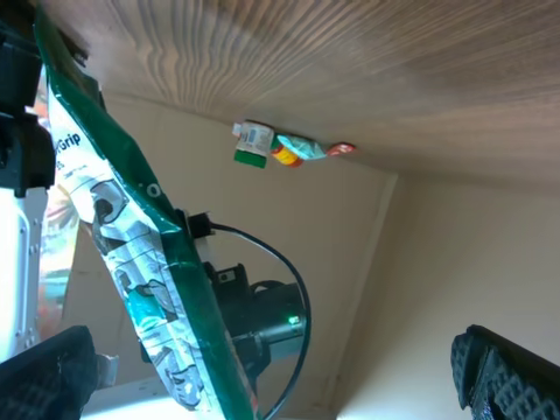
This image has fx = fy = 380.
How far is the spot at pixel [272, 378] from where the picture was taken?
104.7 cm

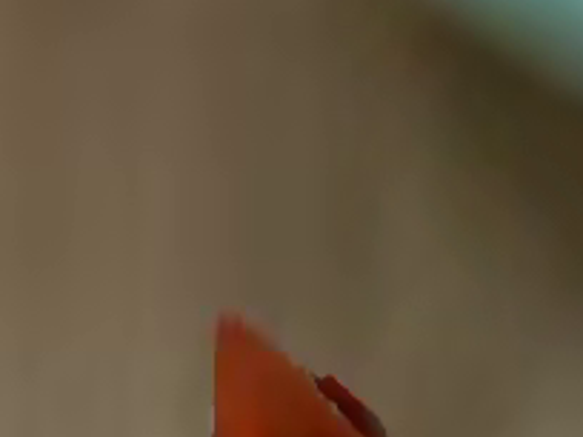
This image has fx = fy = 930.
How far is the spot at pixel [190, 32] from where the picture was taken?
18.1 cm

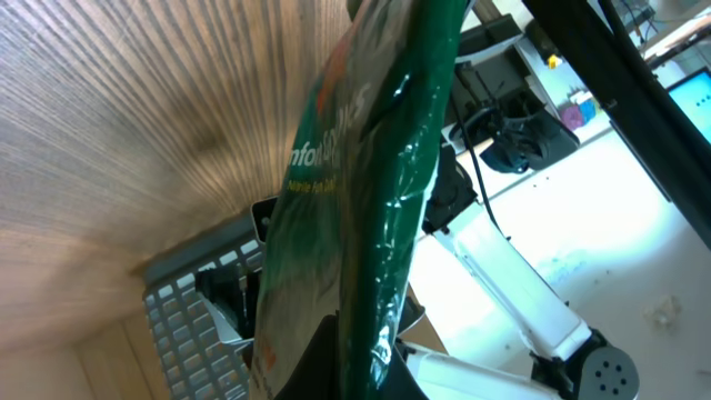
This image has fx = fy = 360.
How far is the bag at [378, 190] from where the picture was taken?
6.5 cm

